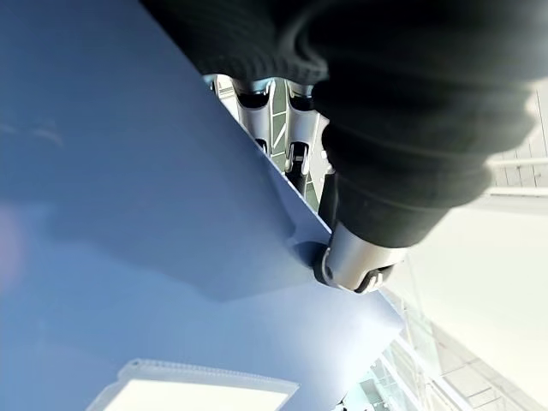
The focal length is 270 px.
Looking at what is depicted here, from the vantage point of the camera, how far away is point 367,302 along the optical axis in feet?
0.555

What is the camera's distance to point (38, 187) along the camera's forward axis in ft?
0.232

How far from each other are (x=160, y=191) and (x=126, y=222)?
0.56 inches

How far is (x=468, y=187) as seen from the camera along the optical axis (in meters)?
0.061

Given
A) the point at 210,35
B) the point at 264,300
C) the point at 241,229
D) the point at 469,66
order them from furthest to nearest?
the point at 264,300 → the point at 241,229 → the point at 210,35 → the point at 469,66

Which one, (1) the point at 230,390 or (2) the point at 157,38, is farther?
(1) the point at 230,390

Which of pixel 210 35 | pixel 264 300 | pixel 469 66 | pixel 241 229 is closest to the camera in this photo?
pixel 469 66

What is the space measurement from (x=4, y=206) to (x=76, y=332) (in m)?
0.046

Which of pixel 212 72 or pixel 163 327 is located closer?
pixel 212 72

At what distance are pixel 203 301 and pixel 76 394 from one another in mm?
55

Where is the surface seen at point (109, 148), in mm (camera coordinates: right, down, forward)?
(-47, -20, 74)

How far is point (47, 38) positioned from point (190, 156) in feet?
0.133

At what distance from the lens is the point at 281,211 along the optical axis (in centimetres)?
10.8

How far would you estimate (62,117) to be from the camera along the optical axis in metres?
0.068

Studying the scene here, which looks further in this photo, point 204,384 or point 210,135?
point 204,384

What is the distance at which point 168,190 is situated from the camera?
0.281 feet

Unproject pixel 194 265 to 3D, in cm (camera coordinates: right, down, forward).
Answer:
(-3.2, 1.7, 10.0)

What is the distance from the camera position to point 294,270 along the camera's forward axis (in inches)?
4.97

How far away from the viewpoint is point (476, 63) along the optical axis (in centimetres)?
4.4

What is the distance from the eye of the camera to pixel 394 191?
0.068 m

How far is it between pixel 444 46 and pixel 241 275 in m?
0.096

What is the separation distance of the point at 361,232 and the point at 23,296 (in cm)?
10.3

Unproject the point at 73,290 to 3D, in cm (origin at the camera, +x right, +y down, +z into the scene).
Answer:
(-6.5, 2.2, 8.4)
